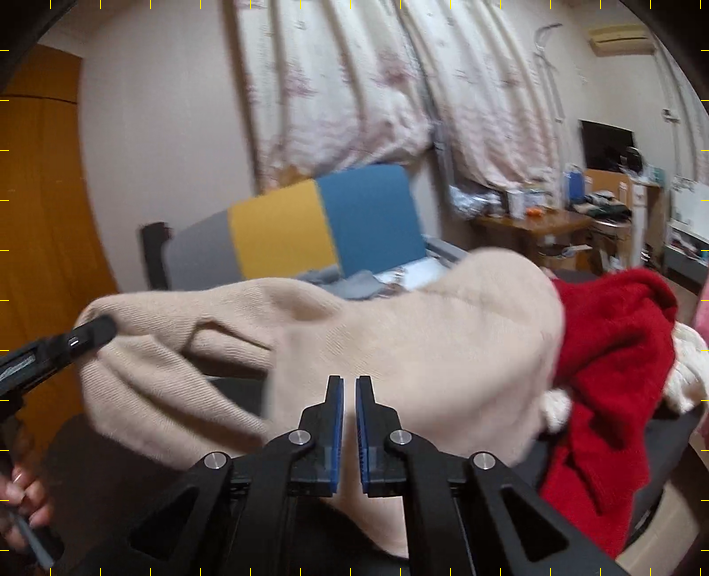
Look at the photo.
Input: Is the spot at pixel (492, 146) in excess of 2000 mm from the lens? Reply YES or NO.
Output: NO
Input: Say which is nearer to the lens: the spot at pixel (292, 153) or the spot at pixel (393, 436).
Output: The spot at pixel (393, 436)
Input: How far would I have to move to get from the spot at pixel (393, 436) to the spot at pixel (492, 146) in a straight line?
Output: 1468 mm
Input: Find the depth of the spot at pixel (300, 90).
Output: 860 mm
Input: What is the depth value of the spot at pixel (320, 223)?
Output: 995 mm
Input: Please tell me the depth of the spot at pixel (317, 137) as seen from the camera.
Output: 975 mm
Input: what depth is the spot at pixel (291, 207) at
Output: 981 mm
